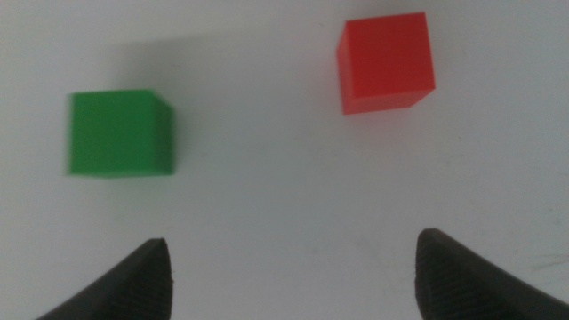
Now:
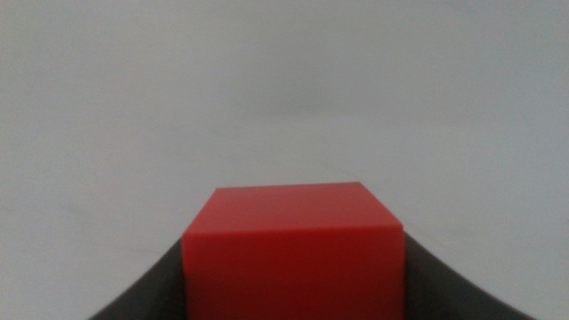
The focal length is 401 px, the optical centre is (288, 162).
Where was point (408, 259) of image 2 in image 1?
on the gripper
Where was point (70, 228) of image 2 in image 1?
[364, 258]
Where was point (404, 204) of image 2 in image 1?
out of view
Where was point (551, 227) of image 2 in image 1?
out of view
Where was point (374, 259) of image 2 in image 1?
moved
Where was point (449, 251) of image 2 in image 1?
out of view
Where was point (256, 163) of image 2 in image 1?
[491, 181]
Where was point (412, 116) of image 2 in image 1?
out of view
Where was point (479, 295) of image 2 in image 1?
on the gripper
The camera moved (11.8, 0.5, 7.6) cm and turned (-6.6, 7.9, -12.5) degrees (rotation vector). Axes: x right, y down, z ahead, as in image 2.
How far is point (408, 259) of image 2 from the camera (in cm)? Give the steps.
In image 1: it moves with the camera, so can't triangulate
Estimated depth: about 9.7 cm
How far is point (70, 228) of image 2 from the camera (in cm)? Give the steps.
In image 1: (364, 258)
Lens distortion: small
Without the rotation = (364, 258) rotated by (6.6, -7.9, 12.5) degrees = (290, 217)
Disparity in x = 290 - 70 = 220 px
Pixels from centre = 290 - 288 = 2 px
Depth = (focal length * move right - pixels from centre * move ahead) / disparity = (401 * 11.8 - 2 * 7.6) / 220 = (4731.8 - 15.2) / 220 = 4716.6 / 220 = 21.4 cm
